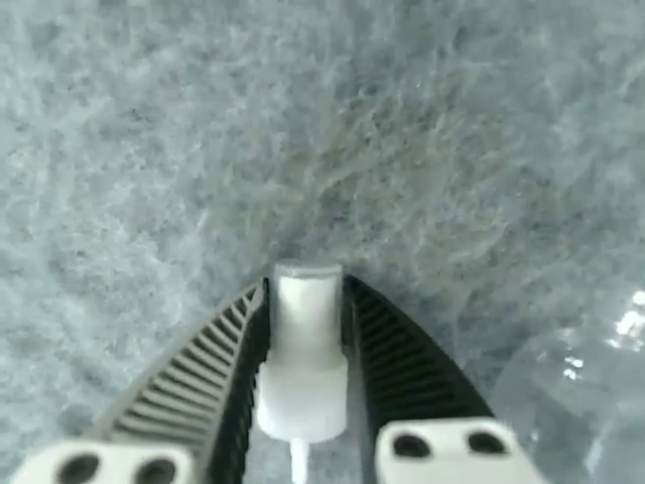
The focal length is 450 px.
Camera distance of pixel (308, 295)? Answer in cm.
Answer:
11.3 cm
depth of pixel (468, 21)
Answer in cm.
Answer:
10.2 cm
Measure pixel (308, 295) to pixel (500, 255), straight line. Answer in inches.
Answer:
1.9 in
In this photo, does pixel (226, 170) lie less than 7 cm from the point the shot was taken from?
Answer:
no
